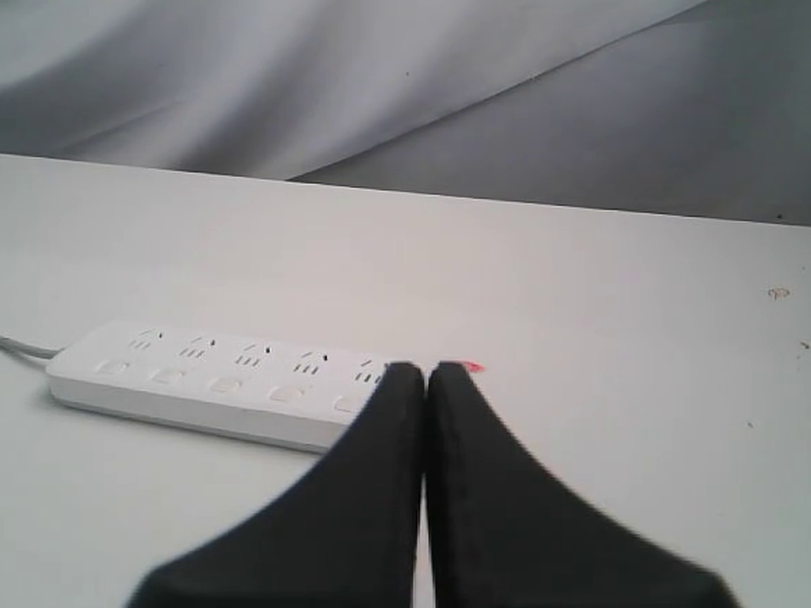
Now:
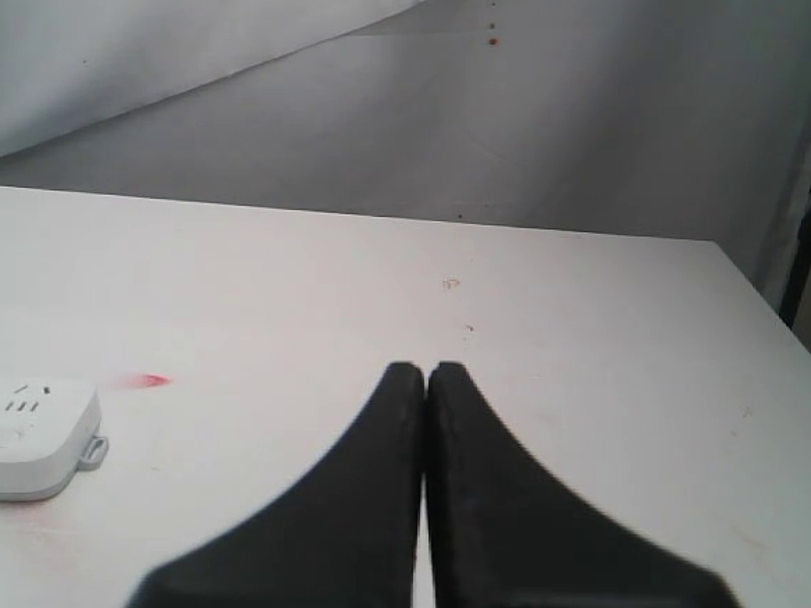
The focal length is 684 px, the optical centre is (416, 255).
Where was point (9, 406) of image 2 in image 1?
[357, 377]
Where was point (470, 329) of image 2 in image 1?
[804, 345]
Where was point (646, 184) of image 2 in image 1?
out of view
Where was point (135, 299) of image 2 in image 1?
[450, 291]
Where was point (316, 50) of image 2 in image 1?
[622, 45]
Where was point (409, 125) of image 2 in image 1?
[723, 117]
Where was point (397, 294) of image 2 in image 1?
[712, 301]
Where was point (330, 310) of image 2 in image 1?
[637, 314]
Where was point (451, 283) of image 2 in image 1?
[778, 292]
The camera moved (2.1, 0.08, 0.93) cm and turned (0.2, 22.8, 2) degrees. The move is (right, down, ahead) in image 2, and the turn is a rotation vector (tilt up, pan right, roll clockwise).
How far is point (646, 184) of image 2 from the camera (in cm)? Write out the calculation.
Match in image 1: out of view, so can't triangulate
Depth by eye ≈ 94.4 cm
